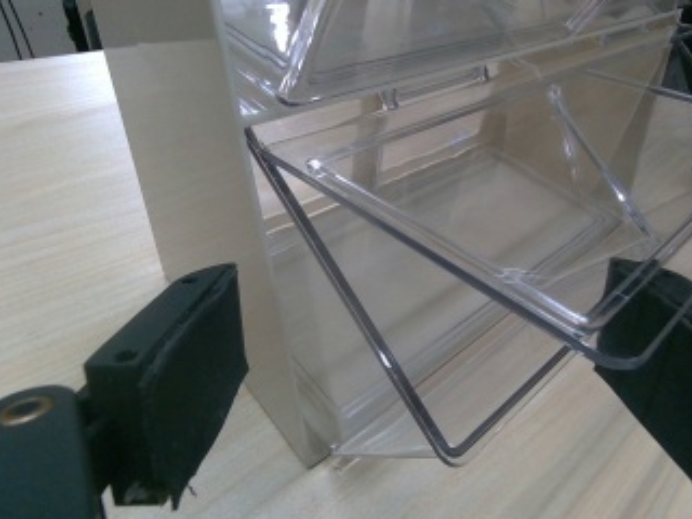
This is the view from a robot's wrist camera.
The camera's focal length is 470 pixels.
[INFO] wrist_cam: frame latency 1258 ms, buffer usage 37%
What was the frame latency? The frame latency was 1258 ms.
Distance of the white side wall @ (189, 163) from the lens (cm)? 14.5 cm
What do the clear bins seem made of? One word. Plastic
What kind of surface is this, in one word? Tabletop
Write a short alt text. Two dark gripper fingers reach toward a white storage unit with clear, tilted bins.
